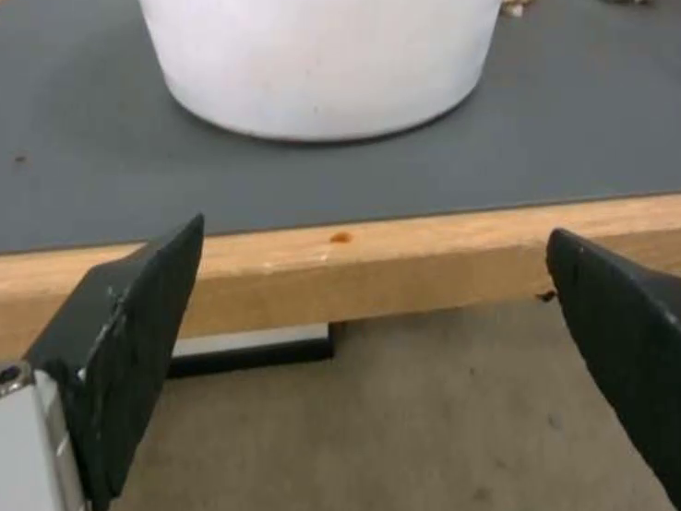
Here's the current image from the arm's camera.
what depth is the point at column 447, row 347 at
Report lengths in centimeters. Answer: Its depth is about 114.6 cm.
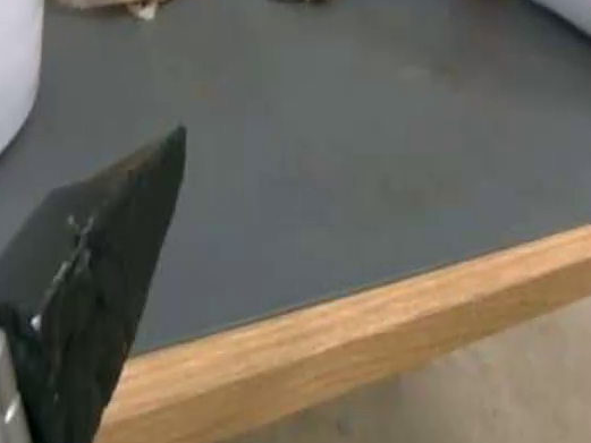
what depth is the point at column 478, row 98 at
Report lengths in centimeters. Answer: Its depth is about 30.6 cm.
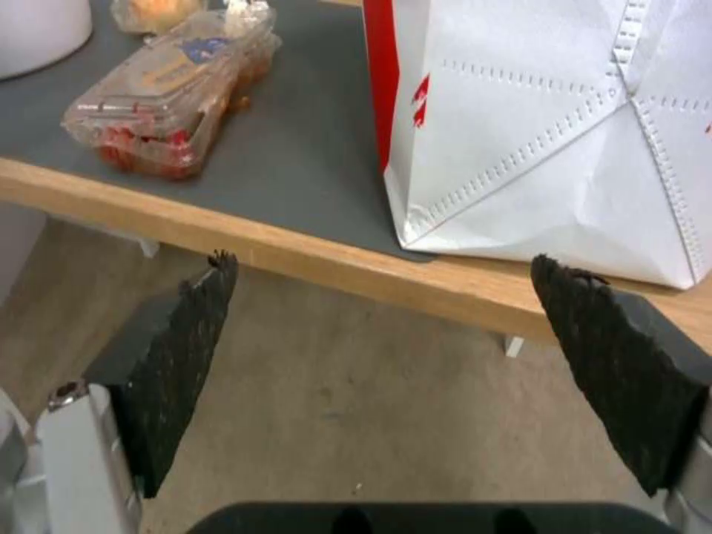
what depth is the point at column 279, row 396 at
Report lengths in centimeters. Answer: Its depth is about 99.5 cm.
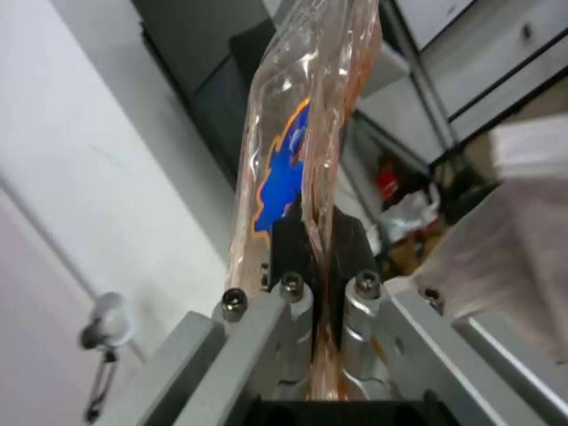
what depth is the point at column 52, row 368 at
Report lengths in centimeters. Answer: Its depth is about 103.1 cm.
